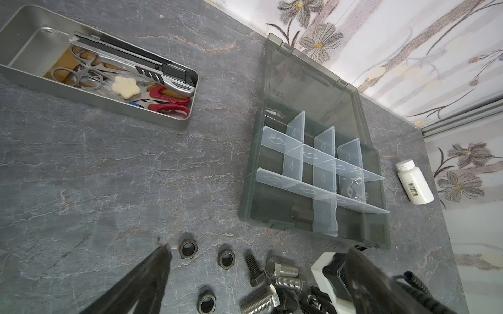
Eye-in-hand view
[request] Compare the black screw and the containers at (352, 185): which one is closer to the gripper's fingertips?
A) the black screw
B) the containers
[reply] A
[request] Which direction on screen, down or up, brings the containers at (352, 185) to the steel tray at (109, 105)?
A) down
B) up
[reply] B
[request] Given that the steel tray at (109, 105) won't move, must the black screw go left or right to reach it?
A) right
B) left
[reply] B
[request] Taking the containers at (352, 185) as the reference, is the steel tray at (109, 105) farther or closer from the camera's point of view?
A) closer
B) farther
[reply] A
